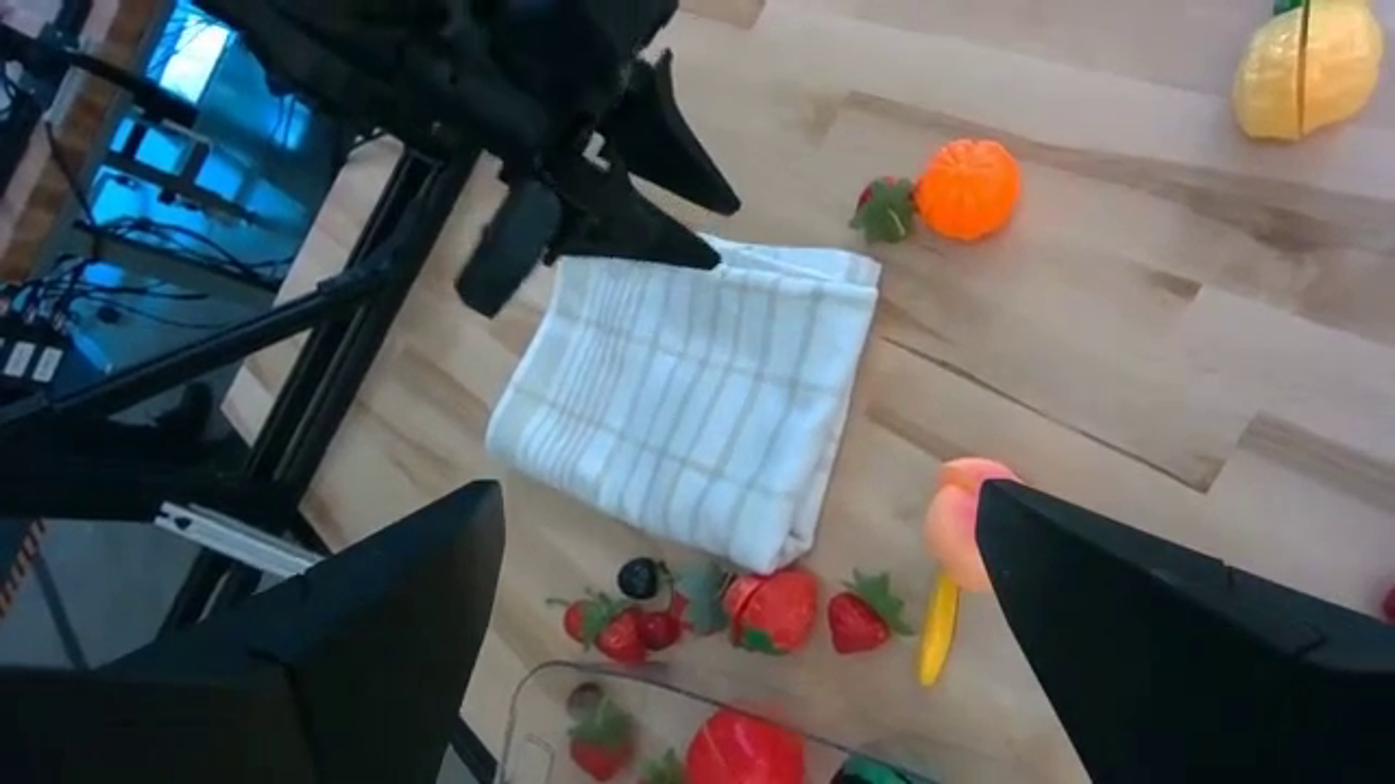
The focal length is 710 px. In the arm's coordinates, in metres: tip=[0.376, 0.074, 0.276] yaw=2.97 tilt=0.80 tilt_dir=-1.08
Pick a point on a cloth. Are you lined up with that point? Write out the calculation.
Cloth: pixel (670, 412)
Spot straight below the gripper: (1029, 543)
Error right in the image ≈ -0.187 m
Error up in the image ≈ 0.080 m
Image right, in the arm's axes = (cos(yaw), sin(yaw)) = (cos(2.97), sin(2.97)) = (-0.985, 0.171)
Image up, in the arm's axes = (-sin(yaw), cos(yaw)) = (-0.171, -0.985)
Move = error right · image right + error up · image up = -0.187 · (-0.985, 0.171) + 0.080 · (-0.171, -0.985) = (0.171, -0.111) m
New position = tip + move = (0.376, 0.074) + (0.171, -0.111) = (0.547, -0.037) m
Length of the move = √(0.171² + (-0.111)²) = 0.204 m
Lined up (within 0.02 m)? 0.204 ≥ 0.02, so no
